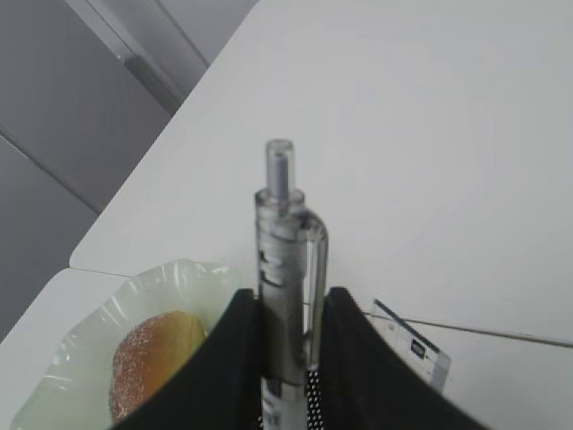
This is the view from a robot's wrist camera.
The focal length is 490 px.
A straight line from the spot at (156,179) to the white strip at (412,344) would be 0.47 m long.
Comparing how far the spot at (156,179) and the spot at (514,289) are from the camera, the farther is the spot at (156,179).
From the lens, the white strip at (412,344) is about 0.30 m away.
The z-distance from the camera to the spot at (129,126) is 1.23 m.
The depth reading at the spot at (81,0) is 1.32 m.
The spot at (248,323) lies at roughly 0.10 m from the camera.
